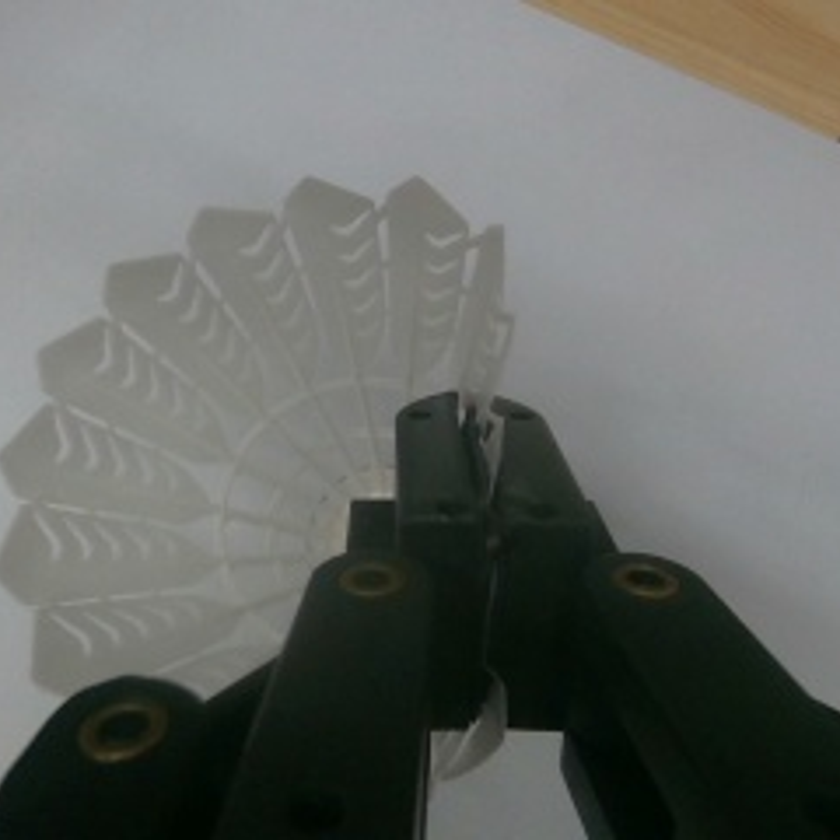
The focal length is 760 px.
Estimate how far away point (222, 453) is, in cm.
16.5
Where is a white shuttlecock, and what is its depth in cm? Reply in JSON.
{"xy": [190, 463], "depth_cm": 16.4}
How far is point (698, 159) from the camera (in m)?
0.22
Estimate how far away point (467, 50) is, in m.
0.23
